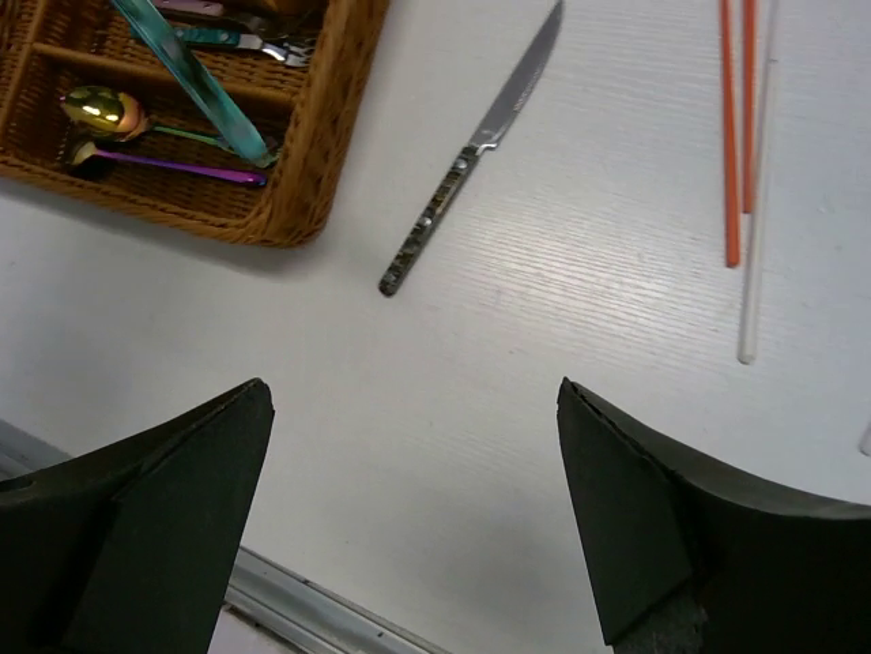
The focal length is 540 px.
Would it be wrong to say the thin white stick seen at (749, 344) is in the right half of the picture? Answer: No.
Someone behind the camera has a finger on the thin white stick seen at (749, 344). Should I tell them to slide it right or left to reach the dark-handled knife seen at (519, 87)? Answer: Left.
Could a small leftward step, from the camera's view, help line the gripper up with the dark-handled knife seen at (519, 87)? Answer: No.
